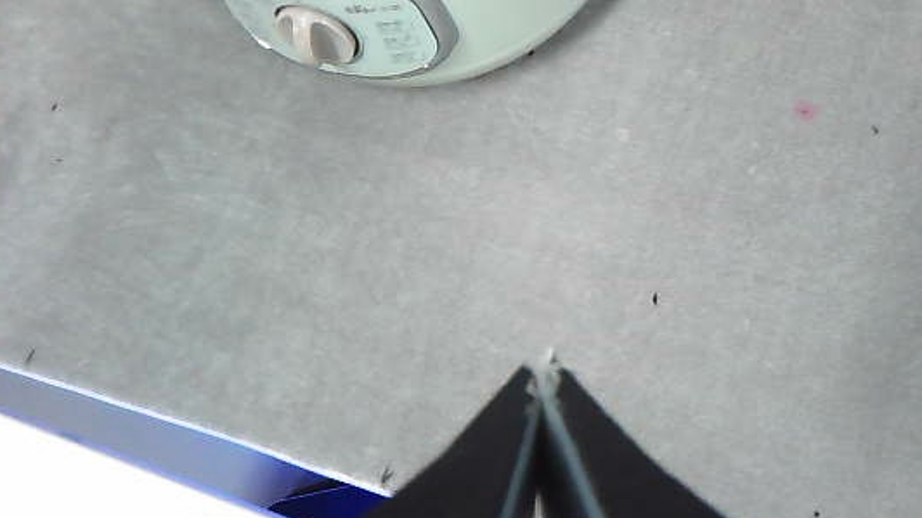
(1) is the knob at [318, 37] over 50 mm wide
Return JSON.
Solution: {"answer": false}
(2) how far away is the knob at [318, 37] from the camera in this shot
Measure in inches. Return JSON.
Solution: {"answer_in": 14.7}
